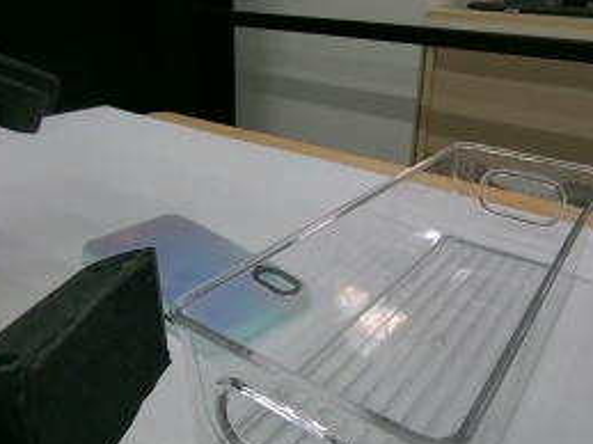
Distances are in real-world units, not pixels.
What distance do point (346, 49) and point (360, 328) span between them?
58.57 inches

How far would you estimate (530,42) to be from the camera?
39.76 inches

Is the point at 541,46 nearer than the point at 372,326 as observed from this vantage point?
No

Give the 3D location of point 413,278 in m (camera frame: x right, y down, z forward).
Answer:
(0.076, 0.036, 0.316)

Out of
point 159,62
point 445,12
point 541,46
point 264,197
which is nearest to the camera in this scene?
point 264,197

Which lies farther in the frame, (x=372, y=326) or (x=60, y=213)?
(x=60, y=213)

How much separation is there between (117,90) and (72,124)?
40.65 inches

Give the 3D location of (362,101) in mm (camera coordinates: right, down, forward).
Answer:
(223, -397, 1639)

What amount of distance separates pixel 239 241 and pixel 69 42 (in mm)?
1340

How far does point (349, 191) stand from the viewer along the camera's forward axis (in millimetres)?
456

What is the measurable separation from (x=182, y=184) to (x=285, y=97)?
1438 millimetres

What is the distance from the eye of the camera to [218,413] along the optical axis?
160 mm

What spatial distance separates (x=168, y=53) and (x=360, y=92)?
622 millimetres

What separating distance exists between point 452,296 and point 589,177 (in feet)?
0.361

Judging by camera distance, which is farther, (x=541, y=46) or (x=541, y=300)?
(x=541, y=46)

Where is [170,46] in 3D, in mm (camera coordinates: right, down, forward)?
(-388, -547, 1610)

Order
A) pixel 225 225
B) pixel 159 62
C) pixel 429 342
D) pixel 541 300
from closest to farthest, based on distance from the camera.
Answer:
pixel 541 300 < pixel 429 342 < pixel 225 225 < pixel 159 62

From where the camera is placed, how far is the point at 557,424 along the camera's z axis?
0.667ft

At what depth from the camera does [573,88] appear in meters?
1.256

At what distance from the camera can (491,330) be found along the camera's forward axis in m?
0.264

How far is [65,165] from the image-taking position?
1.663 feet

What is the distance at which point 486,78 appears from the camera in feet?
4.567

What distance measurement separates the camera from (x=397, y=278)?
31.3 centimetres
